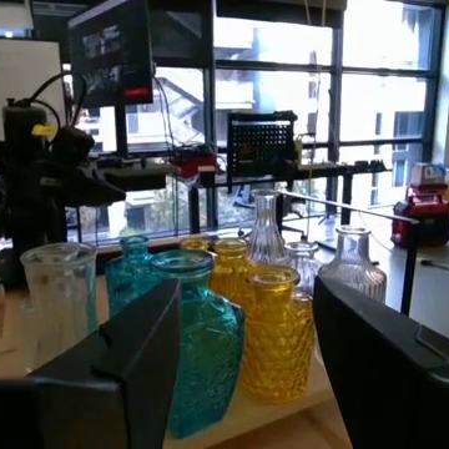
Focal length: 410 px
Q: what's the side-to-side gap from the fingers to the amber-yellow vase located at (280, 316)
In centimeters, please.
A: The side-to-side move that centers the gripper on the amber-yellow vase located at (280, 316) is 4.1 centimetres right.
Q: Please report the distance between the fingertips and the teal-blue vase located at (212, 318). In centimeters, please.
A: The distance separating the teal-blue vase located at (212, 318) from the fingertips is 16.7 centimetres.
Q: Robot, how far forward along the gripper's pointing direction is the amber-yellow vase located at (280, 316) from your fingertips? In centimeters, please.
A: Along the tool axis, the amber-yellow vase located at (280, 316) sits beyond the tool tip by 16.5 centimetres.
